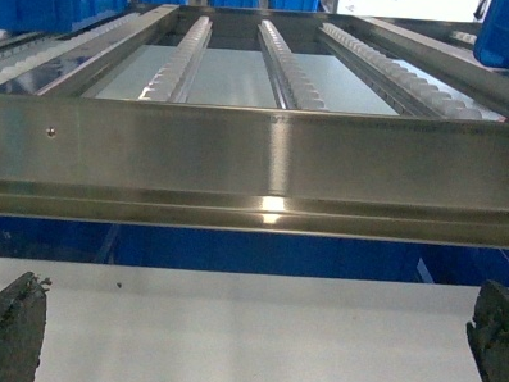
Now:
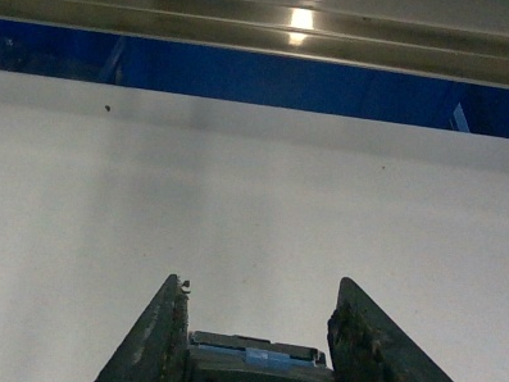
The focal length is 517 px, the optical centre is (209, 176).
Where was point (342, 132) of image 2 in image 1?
[317, 291]
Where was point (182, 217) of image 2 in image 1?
[190, 373]
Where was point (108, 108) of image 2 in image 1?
[119, 285]
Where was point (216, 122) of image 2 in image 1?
[211, 290]
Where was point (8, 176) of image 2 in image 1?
hidden
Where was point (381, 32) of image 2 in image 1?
[333, 209]
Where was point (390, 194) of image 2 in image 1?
[363, 340]
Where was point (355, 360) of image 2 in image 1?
on the gripper
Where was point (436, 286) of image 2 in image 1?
out of view
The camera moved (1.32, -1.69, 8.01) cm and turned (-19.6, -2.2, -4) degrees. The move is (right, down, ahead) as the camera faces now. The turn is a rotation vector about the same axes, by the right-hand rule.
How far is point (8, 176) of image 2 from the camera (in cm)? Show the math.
In image 1: hidden, so can't triangulate
Estimated depth ≈ 33.9 cm
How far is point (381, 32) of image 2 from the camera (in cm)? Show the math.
In image 1: (333, 209)
Lens distortion: small
Corrected for the turn = (333, 209) rotated by (19.6, 2.2, 4) degrees = (363, 38)
Disparity in x = 363 − 381 = -18 px
Pixels from centre = 363 − 209 = 154 px
Depth = (focal length × move right − pixels from centre × move ahead) / disparity = (517 × 1.32 − 154 × 8.01) / (-18) = (682.44 − 1233.54) / (-18) = -551.1 / (-18) = 30.6 cm
